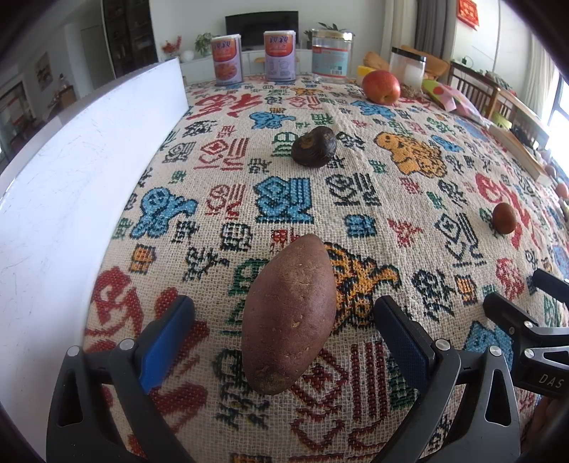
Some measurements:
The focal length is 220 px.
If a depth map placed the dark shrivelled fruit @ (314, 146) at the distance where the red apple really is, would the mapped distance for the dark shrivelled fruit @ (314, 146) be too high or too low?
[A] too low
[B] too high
B

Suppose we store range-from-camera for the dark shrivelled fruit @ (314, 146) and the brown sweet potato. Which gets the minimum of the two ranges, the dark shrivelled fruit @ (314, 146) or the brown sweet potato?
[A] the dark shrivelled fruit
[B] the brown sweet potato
B

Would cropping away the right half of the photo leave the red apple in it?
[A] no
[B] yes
A

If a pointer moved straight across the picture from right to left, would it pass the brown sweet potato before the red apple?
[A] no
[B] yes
A

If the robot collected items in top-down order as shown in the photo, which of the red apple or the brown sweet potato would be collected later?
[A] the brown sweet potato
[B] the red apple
A

